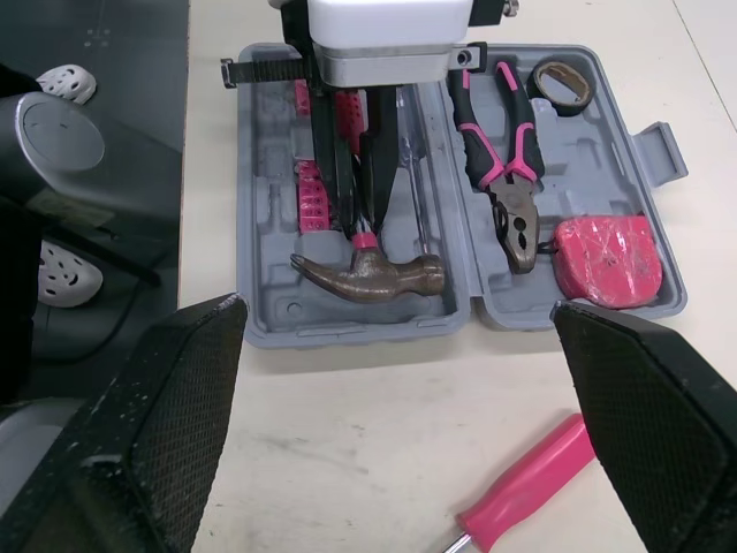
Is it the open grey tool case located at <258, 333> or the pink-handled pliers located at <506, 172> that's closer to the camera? The open grey tool case
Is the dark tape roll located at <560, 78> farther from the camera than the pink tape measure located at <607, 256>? Yes
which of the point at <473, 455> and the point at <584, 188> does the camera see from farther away The point at <584, 188>
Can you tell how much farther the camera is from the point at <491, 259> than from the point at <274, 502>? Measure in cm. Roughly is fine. 4 centimeters
